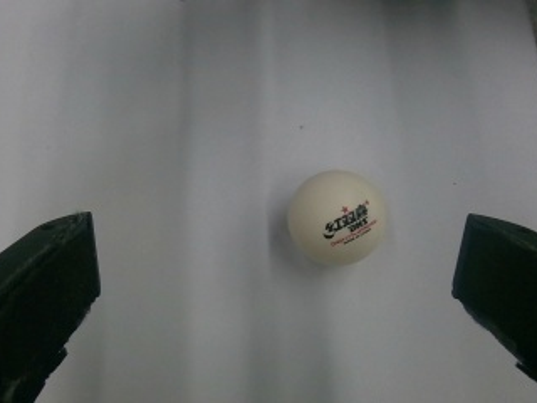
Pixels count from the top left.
width across the white table tennis ball: 1.4 inches
